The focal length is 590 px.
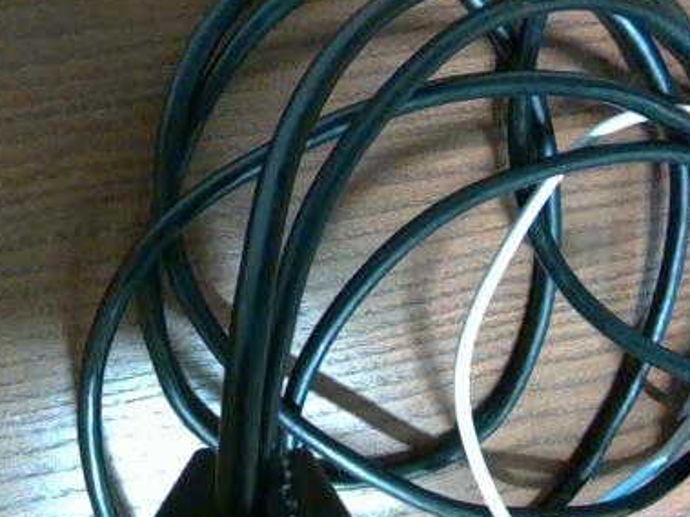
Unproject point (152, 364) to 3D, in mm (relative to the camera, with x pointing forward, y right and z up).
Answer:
(120, -41, -22)

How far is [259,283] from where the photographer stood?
8.3 centimetres

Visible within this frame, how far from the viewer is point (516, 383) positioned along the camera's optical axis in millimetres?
150

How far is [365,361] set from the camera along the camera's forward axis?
137 mm

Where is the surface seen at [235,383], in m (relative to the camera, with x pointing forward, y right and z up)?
(0.082, -0.016, -0.018)

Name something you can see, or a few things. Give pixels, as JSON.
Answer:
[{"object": "white cable", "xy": [474, 317]}]

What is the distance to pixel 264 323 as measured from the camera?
0.083m

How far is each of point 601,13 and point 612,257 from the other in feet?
0.191

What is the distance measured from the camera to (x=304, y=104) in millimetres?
88

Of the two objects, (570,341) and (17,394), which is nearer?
(17,394)

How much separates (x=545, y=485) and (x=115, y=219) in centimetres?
12.9

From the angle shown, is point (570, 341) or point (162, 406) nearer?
point (162, 406)

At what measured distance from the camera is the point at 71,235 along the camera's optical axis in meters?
0.110

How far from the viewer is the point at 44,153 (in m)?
0.105

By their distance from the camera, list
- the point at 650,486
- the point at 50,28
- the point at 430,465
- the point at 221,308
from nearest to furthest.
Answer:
1. the point at 50,28
2. the point at 221,308
3. the point at 430,465
4. the point at 650,486

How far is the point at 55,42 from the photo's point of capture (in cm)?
10.3

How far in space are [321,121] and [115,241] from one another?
4.7cm

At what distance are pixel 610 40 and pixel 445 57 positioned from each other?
0.186 ft
